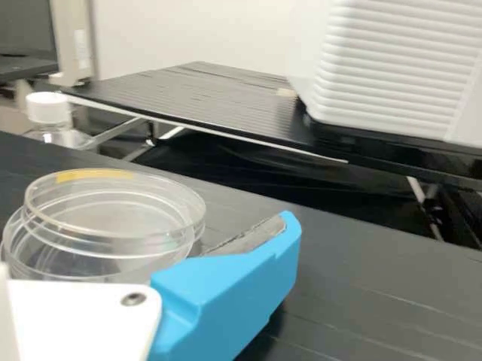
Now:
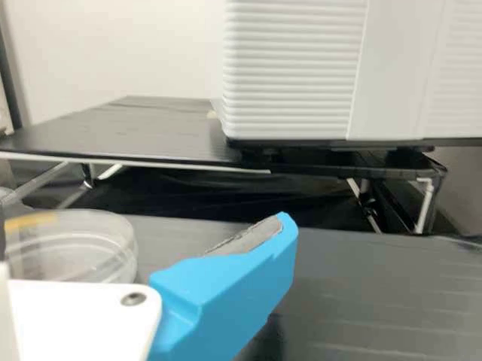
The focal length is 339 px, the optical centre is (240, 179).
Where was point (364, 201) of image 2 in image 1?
[428, 208]
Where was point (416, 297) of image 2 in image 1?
out of view
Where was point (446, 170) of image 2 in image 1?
out of view
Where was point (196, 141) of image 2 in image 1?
[268, 117]
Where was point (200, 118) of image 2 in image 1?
[269, 94]
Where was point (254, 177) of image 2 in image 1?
[311, 162]
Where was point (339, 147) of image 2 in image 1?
[429, 148]
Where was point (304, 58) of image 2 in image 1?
[417, 47]
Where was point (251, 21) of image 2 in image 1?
[369, 0]
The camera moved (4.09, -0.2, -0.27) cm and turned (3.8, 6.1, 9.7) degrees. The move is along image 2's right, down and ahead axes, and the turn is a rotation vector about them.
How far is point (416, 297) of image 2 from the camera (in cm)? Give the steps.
Same point in image 1: out of view, so can't triangulate
Depth by eye ~ 18.7 cm
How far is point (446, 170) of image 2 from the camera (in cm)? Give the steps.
Same point in image 1: out of view, so can't triangulate
Depth by eye ~ 38.2 cm
